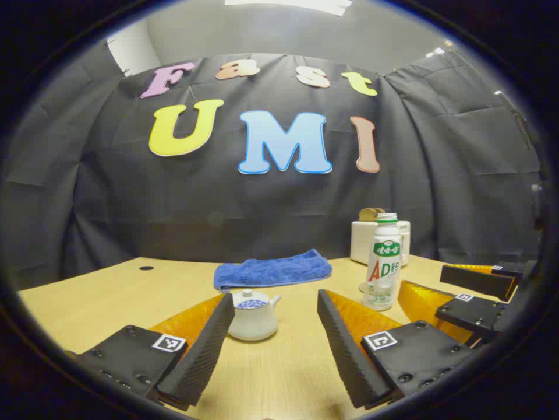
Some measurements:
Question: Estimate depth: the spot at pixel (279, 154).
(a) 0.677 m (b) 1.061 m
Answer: a

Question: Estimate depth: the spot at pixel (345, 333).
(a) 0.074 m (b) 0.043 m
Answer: a

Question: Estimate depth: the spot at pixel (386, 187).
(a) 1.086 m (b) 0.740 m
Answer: b

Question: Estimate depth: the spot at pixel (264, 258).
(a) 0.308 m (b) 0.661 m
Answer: b

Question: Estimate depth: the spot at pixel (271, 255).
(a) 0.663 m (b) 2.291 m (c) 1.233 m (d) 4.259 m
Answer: a

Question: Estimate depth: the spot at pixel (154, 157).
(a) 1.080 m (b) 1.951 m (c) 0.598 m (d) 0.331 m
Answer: c

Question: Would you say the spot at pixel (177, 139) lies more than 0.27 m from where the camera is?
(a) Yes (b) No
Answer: a

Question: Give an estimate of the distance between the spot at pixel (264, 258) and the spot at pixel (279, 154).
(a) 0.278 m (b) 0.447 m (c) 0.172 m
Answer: b

